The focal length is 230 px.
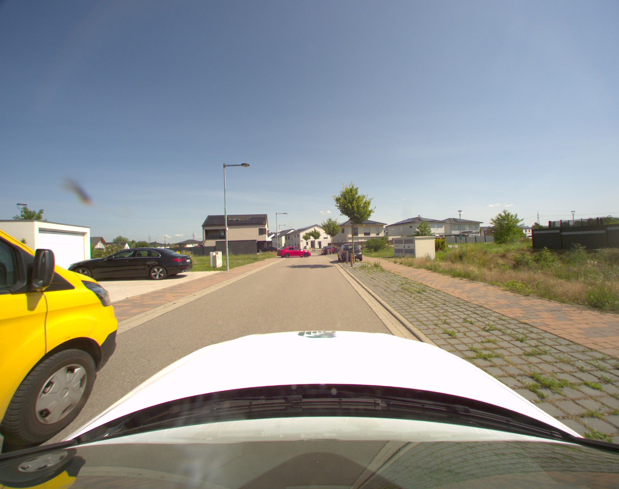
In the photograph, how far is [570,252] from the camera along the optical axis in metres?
18.1

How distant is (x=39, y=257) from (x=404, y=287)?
24.6 feet

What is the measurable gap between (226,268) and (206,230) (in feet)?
138

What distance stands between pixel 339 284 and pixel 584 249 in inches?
853

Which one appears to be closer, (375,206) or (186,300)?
(186,300)

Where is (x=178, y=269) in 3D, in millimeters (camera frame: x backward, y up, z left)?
(-10664, -1182, 6204)

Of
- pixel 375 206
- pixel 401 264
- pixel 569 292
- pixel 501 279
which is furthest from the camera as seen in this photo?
pixel 375 206

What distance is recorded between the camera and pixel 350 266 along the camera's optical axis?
14.9 meters

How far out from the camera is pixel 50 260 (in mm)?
1765

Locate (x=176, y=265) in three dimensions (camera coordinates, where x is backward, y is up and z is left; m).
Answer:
(-10.55, -1.02, 6.24)

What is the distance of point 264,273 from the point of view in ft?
40.4

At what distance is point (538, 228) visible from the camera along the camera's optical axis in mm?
20933

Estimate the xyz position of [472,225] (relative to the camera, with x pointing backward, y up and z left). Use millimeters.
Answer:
(-65374, 4875, -44682)

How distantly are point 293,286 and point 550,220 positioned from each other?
25182 millimetres

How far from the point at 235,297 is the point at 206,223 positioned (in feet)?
161

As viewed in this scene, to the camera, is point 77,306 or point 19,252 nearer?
point 19,252

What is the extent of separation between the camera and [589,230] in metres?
17.8

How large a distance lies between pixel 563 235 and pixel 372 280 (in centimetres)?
2123

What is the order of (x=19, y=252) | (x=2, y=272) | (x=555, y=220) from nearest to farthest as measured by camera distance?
(x=2, y=272) < (x=19, y=252) < (x=555, y=220)

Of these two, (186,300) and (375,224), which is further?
(375,224)

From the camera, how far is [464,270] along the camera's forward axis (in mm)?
8672

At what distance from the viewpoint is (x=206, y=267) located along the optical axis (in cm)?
1599

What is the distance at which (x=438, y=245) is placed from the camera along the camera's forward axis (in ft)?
77.2
